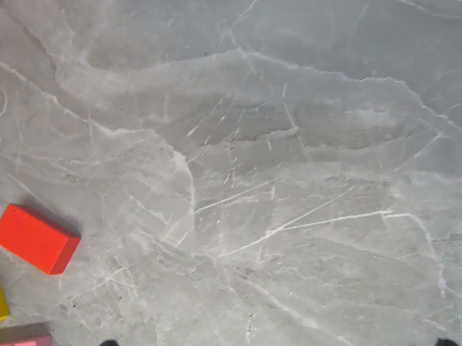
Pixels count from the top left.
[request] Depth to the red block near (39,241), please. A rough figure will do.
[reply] Roughly 25 cm
